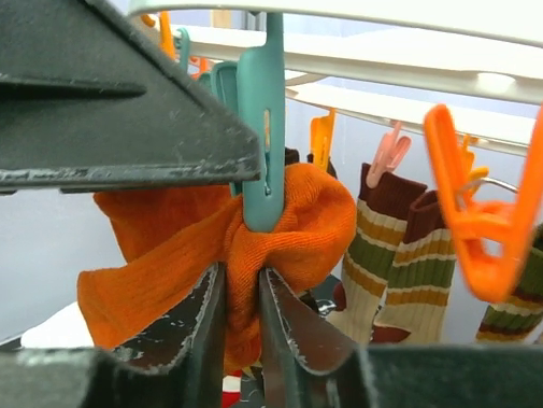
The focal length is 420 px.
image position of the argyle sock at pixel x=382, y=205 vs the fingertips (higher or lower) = higher
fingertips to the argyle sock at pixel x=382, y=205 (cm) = 31.0
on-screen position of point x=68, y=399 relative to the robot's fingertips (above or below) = below
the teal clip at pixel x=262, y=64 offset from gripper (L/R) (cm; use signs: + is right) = 0.7
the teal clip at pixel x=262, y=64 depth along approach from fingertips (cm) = 3.1
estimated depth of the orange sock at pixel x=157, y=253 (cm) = 14.9
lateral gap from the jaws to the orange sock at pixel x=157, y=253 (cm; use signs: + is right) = -2.9
